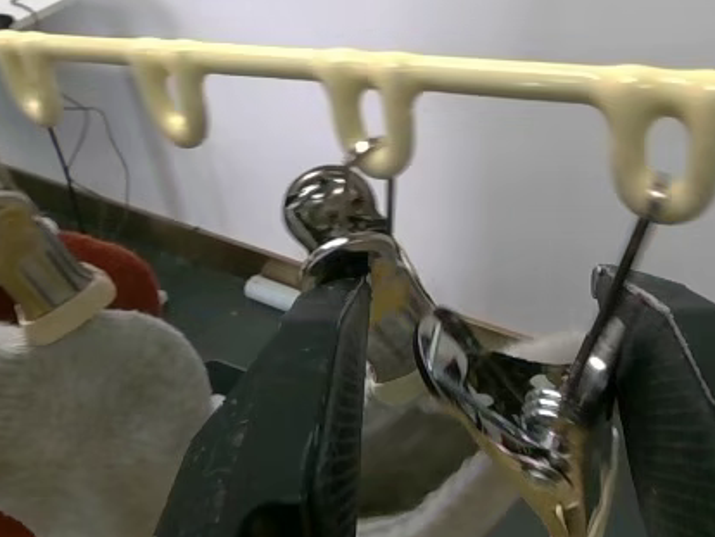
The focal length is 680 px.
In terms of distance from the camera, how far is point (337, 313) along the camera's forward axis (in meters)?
0.08

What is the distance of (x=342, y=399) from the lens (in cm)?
7.5

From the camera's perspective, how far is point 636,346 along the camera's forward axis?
0.273ft

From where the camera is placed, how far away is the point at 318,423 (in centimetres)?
6.7

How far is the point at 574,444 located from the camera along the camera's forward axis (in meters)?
0.09

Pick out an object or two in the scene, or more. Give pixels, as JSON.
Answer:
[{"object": "metal clip", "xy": [510, 403]}]

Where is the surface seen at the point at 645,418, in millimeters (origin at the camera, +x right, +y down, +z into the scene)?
(35, 18, 80)

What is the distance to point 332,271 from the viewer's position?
0.10 meters

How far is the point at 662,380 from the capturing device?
0.08 meters

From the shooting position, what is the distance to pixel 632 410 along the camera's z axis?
0.08 meters
